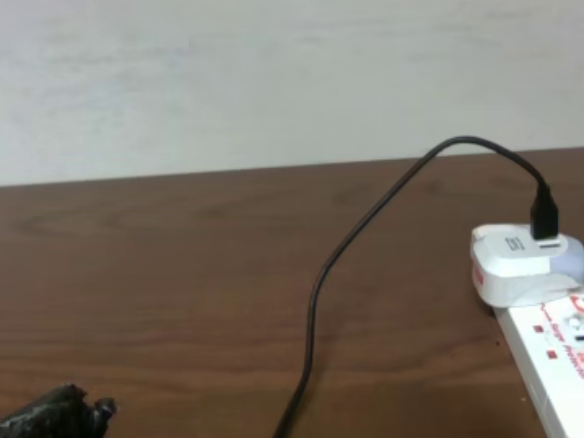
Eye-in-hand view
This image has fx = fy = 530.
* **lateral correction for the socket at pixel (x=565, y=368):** Right
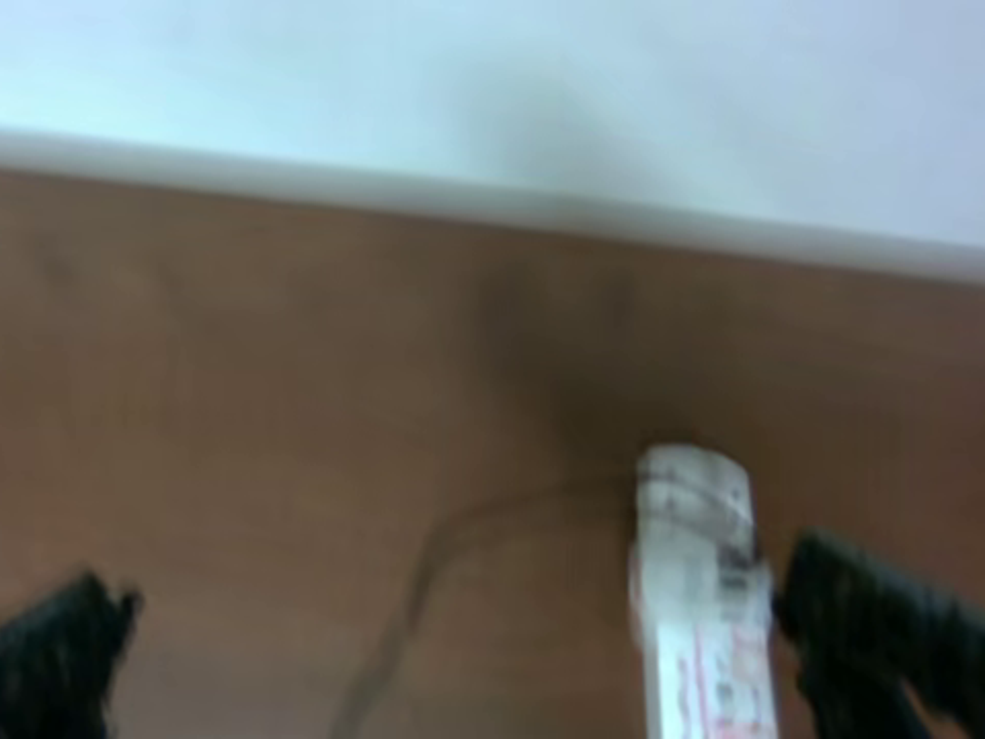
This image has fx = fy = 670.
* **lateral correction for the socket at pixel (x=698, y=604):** Right
